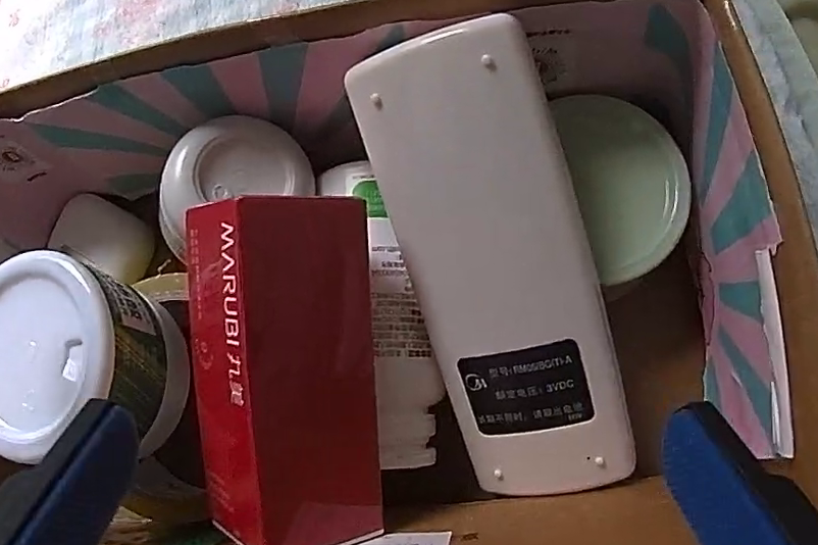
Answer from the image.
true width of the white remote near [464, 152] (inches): 2.1
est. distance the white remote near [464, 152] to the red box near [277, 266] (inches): 2.4
